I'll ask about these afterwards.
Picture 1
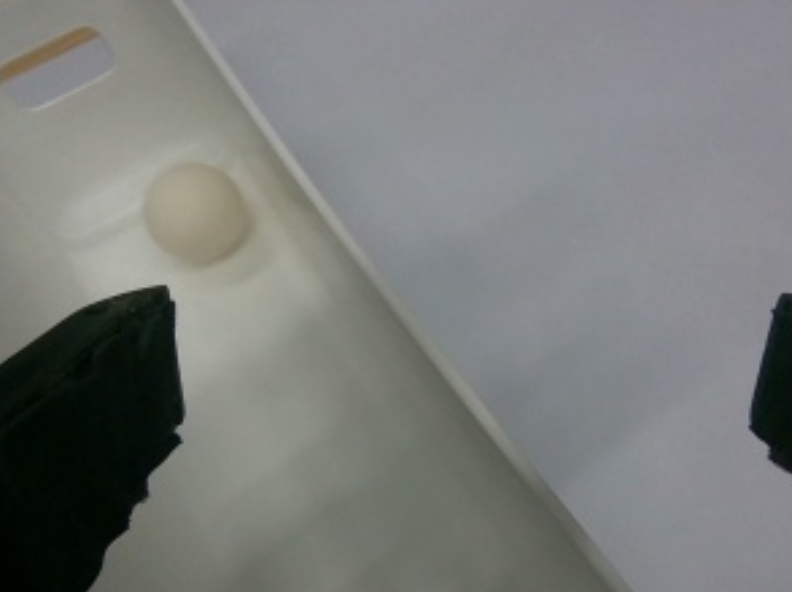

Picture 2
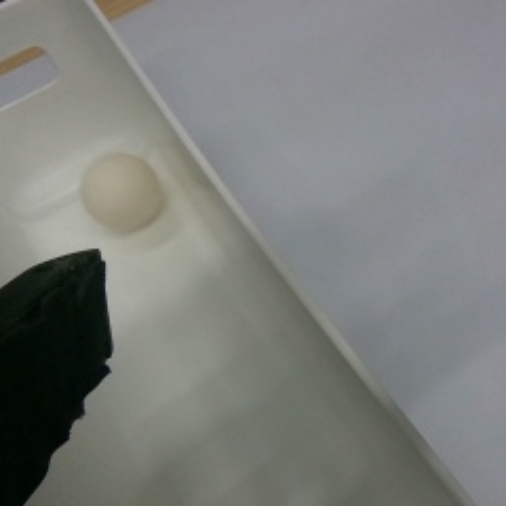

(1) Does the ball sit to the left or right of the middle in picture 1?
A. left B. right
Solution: A
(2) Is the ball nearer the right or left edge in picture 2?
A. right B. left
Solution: B
